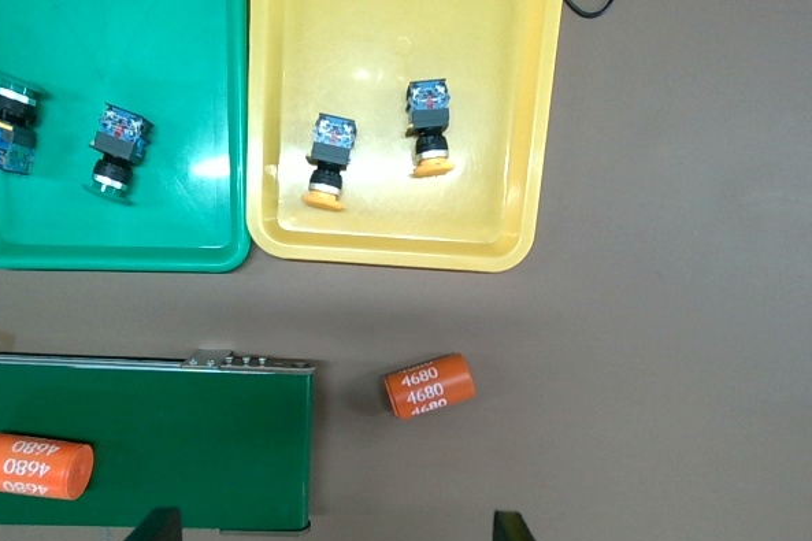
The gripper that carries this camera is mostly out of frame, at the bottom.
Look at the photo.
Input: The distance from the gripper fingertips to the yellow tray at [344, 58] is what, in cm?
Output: 43.9 cm away.
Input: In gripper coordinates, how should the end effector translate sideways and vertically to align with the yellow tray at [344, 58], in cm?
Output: The gripper should go 1.6 cm left and 26.9 cm up.
